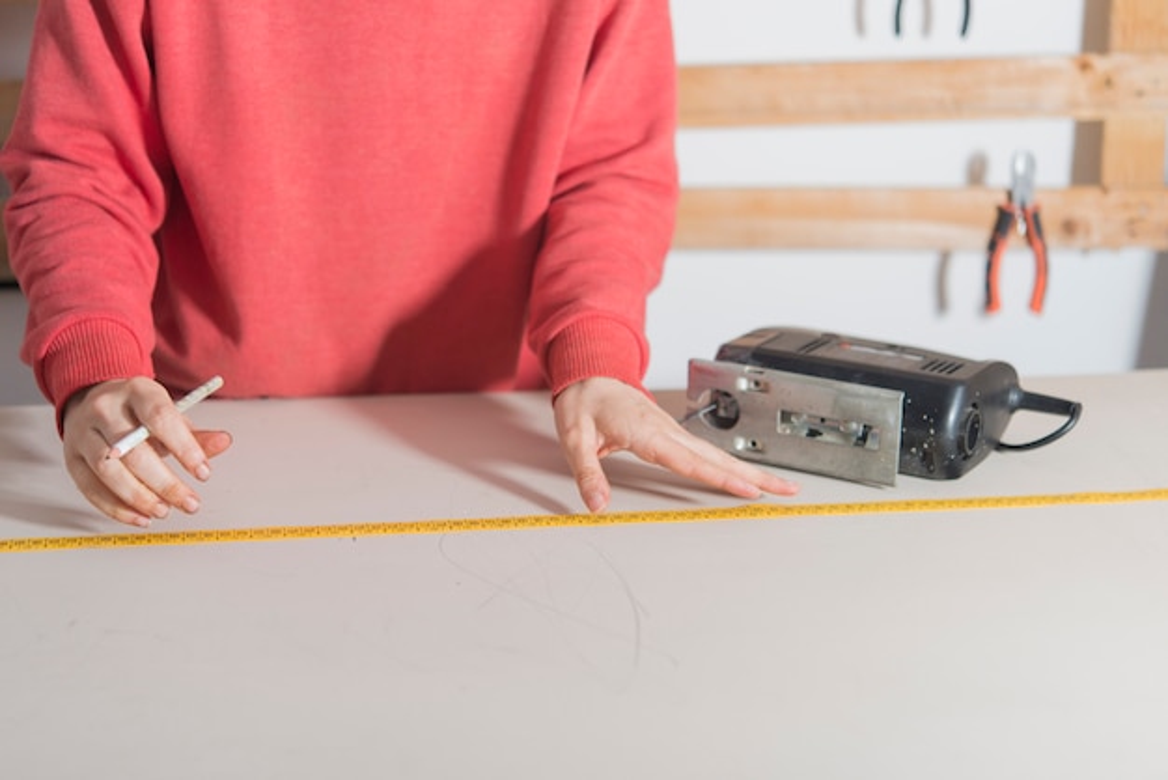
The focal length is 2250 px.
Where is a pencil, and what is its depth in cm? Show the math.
Pixel: (178, 405)
Edges: (107, 456), (222, 377)
Size in pixels = √((222 − 107)² + (456 − 377)²) = 140 px
Physical size ≈ 9.0 cm
Depth = focal length × physical size / size in pixels = 2250 × 9.0 / 140 = 144.6 cm
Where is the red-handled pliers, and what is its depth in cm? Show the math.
Pixel: (1023, 224)
Edges: (997, 310), (1025, 152)
Size in pixels = √((1025 − 997)² + (310 − 152)²) = 160 px
Physical size ≈ 16.0 cm
Depth = focal length × physical size / size in pixels = 2250 × 16.0 / 160 = 225.0 cm
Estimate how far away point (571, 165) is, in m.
1.776
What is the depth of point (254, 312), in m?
1.765
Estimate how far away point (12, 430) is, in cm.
165.5
